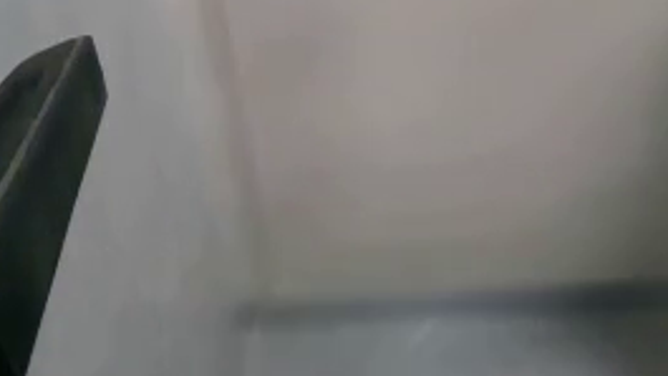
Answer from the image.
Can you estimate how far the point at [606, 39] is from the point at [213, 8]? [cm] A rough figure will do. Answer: 30 centimeters
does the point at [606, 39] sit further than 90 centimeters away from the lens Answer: No
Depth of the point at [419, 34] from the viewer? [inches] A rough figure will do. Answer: 24 inches
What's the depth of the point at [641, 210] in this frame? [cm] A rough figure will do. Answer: 75 centimeters
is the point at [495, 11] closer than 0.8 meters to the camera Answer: Yes
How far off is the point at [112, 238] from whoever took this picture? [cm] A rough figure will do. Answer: 45 centimeters
